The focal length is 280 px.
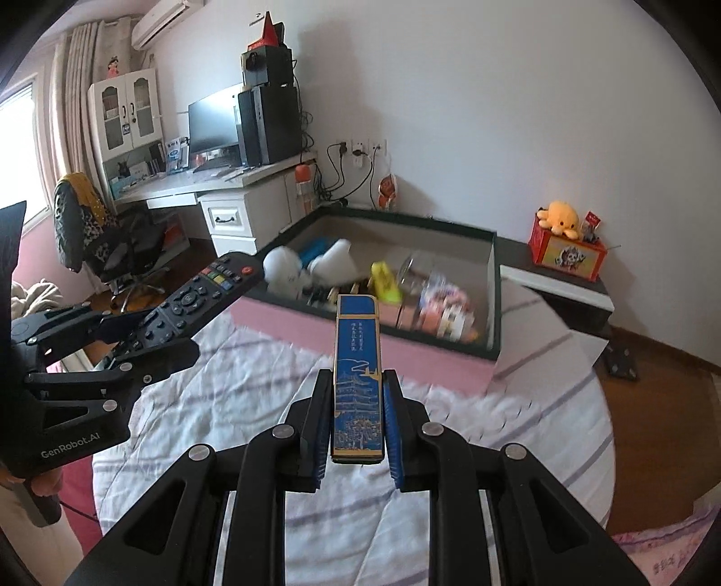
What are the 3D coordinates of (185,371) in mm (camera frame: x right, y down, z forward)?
(-174, 65, 244)

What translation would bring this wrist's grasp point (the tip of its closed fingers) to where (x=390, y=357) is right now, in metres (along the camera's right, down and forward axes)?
(0.029, 0.004, 0.100)

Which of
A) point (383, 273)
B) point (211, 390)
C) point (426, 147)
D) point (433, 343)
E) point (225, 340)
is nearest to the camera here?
point (433, 343)

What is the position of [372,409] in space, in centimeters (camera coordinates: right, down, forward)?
(0.7, 3.7, 9.7)

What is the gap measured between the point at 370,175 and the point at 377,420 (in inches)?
51.43

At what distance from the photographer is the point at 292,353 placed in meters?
0.27

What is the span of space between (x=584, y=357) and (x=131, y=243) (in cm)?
195.0

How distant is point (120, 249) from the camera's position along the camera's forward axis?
1191 mm

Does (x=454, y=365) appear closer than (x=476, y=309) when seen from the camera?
Yes

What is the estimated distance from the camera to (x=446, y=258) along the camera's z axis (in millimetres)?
385

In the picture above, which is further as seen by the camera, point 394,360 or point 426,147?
point 426,147

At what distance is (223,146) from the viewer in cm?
121.4

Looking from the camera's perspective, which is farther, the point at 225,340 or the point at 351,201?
the point at 351,201

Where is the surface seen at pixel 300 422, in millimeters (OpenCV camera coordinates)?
(-18, 38, 85)

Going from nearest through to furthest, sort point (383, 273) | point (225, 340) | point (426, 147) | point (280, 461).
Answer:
1. point (280, 461)
2. point (225, 340)
3. point (383, 273)
4. point (426, 147)

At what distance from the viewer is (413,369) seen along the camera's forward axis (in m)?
0.23

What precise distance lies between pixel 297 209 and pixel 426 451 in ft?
4.13

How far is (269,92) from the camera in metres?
0.85

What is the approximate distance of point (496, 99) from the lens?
77.4 cm

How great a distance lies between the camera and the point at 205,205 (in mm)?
1003

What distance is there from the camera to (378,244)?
0.42m

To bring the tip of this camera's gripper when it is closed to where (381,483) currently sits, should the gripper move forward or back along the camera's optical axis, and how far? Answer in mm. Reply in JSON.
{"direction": "forward", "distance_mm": 37}

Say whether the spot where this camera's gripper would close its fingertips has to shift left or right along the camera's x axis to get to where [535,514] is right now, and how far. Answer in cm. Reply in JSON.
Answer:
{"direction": "right", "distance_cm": 4.0}

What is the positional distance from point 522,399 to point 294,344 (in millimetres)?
226

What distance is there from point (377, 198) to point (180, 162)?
4.895 feet

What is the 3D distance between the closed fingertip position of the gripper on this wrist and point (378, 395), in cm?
3.0

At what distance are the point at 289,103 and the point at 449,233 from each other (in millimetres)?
1110
